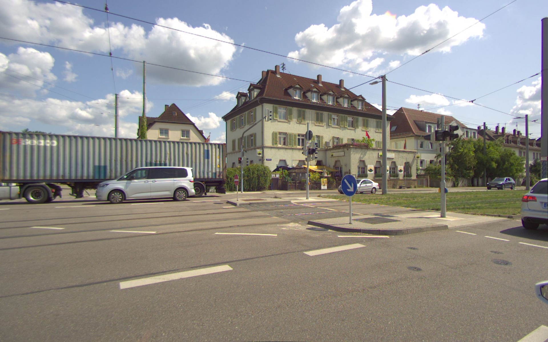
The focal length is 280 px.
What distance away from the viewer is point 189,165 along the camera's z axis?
62.4ft

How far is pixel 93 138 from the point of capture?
16.4 meters

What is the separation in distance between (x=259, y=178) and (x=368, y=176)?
50.1 ft

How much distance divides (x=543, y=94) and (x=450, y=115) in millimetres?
55200

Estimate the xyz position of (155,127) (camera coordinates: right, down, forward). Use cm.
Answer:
(-1906, -685, 4429)

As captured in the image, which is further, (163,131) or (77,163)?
(163,131)

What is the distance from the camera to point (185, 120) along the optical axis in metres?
46.1

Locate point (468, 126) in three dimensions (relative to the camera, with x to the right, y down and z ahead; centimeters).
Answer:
(3842, -901, 5616)

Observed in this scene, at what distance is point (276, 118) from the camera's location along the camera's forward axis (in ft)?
111

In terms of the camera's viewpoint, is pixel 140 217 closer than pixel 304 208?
Yes

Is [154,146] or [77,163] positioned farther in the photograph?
[154,146]

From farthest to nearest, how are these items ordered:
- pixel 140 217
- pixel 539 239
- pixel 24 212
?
1. pixel 24 212
2. pixel 140 217
3. pixel 539 239

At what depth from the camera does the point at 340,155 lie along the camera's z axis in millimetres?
34740

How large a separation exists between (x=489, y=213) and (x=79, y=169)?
2001 centimetres

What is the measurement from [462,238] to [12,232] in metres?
11.0

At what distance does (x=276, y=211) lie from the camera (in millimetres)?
10886

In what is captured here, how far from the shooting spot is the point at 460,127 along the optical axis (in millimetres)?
54537

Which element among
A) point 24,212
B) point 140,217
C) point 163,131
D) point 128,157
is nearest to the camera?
point 140,217

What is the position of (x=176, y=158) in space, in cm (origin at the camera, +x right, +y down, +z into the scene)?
(-656, -96, 1856)

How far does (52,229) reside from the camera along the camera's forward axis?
7.56 metres

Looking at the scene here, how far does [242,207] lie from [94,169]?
10186 mm

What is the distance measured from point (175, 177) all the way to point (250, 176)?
1237 cm

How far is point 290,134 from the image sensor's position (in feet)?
114
